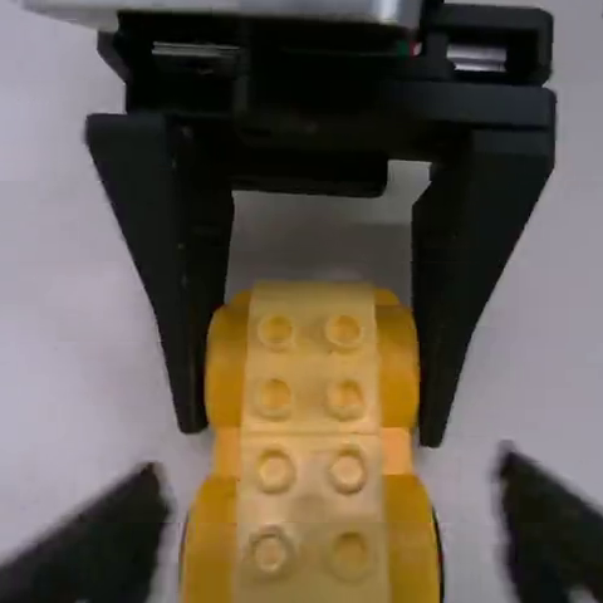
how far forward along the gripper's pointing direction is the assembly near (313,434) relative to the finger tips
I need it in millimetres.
Estimated 13 mm.
